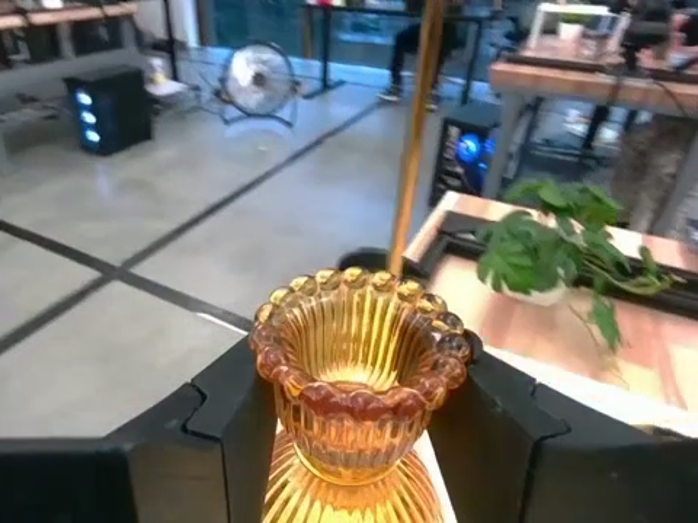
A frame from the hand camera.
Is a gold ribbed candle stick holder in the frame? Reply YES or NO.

YES.

